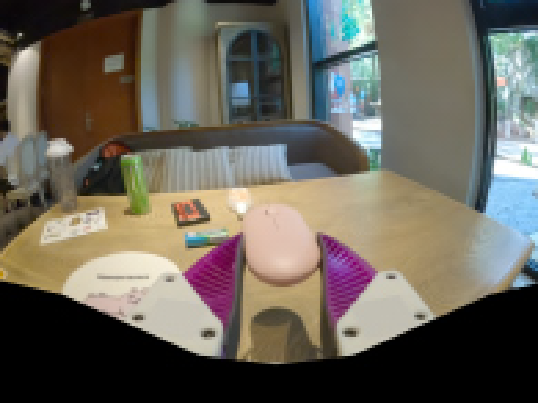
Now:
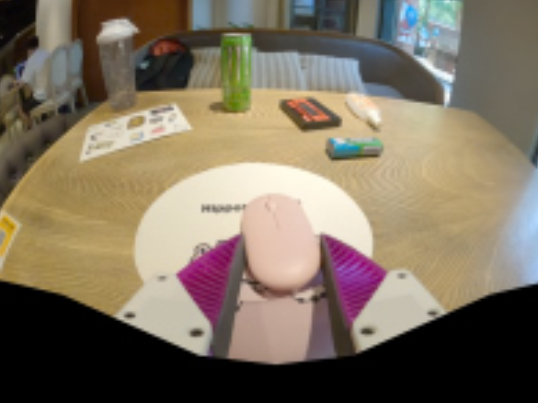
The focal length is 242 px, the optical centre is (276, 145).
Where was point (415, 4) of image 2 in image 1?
[341, 71]
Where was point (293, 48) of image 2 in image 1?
[223, 143]
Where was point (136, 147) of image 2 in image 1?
[73, 239]
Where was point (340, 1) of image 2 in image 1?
[277, 84]
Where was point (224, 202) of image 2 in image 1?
[109, 274]
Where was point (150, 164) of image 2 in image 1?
[78, 250]
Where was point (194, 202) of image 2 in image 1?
[94, 273]
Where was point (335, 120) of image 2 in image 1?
[205, 216]
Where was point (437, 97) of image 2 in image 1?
[360, 165]
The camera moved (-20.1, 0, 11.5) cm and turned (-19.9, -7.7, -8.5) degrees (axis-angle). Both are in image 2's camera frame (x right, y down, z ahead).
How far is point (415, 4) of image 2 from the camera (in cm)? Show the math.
In image 1: (341, 71)
Lens distortion: too large to triangulate
Estimated depth ≈ 155.7 cm
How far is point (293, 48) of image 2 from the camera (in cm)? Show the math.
In image 1: (223, 143)
Lens distortion: too large to triangulate
Estimated depth ≈ 138.9 cm
